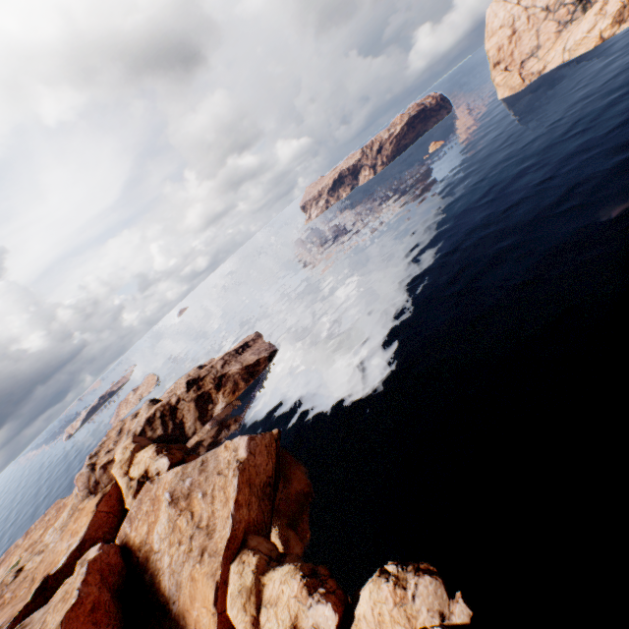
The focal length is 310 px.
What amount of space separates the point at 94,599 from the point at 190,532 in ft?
37.2

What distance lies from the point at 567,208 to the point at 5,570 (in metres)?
125

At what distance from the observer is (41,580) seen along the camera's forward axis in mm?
46250

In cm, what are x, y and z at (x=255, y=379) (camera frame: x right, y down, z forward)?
(-1393, 1531, 7369)

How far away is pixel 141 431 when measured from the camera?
7219cm

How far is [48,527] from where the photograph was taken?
234 feet

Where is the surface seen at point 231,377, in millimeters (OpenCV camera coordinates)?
(-19557, 14928, 74062)

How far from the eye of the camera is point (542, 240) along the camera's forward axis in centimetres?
4456

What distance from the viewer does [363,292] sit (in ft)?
231

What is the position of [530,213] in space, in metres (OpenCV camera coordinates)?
(35.07, -16.38, 51.12)

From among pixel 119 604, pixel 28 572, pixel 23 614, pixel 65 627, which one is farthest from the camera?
pixel 28 572

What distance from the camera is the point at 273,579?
28.5 metres

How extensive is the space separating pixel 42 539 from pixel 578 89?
525 ft

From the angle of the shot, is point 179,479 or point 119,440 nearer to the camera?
point 179,479

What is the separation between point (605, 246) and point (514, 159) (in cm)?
4421

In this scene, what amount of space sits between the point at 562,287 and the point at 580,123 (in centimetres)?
5030

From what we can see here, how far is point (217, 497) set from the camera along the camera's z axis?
38.9 metres

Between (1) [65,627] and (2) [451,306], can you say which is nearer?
(1) [65,627]

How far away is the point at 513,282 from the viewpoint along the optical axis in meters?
42.0

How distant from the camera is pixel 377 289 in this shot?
66.8 metres

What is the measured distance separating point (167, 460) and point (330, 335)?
3894 centimetres

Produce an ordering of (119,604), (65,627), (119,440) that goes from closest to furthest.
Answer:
(65,627) → (119,604) → (119,440)

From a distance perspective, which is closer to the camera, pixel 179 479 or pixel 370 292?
pixel 179 479
